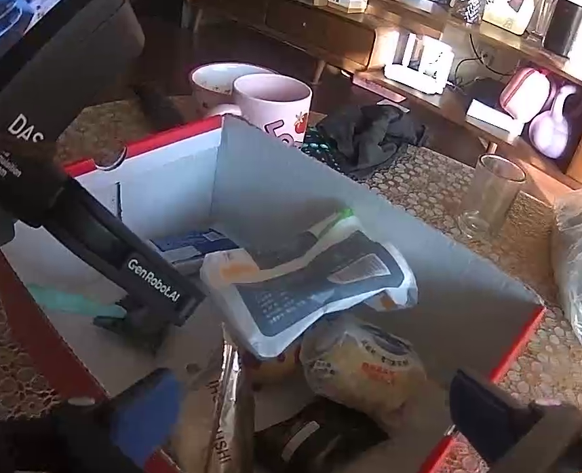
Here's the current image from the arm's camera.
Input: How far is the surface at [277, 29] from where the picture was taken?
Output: It's about 82.3 inches away.
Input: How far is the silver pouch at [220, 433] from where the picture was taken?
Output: It's about 9.3 inches away.
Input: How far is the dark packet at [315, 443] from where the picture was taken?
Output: It's about 10.3 inches away.
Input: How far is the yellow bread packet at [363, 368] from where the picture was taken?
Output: It's about 11.0 inches away.
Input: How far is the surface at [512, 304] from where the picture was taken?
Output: It's about 11.0 inches away.
